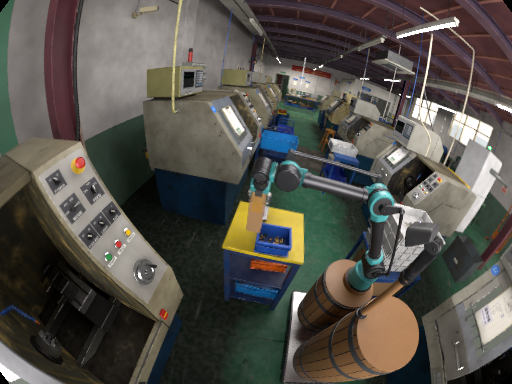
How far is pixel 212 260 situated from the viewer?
1.826 m

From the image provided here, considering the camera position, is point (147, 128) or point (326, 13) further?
point (326, 13)

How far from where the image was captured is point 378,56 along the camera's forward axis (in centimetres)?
315.0

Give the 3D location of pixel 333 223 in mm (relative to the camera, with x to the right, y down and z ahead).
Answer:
(1111, 452, 2522)

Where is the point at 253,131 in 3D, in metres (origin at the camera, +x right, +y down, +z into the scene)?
(-0.035, -0.858, 2.580)

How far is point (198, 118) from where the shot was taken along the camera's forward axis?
1.494m

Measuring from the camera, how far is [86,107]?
50.37 inches

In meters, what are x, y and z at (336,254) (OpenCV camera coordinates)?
(0.977, 0.758, 2.059)

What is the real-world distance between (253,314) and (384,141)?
11.710 feet

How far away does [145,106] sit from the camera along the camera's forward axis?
148.7 cm

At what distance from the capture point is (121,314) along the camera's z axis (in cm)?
65.4

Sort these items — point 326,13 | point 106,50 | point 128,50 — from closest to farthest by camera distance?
point 106,50
point 128,50
point 326,13

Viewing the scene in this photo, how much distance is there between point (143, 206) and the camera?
7.559 ft

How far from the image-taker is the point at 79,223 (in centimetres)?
38.5

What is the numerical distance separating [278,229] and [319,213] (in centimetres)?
181.1

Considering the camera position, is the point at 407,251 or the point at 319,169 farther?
the point at 319,169

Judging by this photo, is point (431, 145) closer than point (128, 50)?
No

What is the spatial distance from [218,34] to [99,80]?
3.730 metres

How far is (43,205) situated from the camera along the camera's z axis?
1.078 feet

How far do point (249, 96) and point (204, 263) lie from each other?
2.929m

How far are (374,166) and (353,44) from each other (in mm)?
5174

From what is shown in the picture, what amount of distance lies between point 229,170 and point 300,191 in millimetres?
1695

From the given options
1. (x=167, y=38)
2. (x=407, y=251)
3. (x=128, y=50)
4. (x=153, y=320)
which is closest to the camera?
(x=153, y=320)
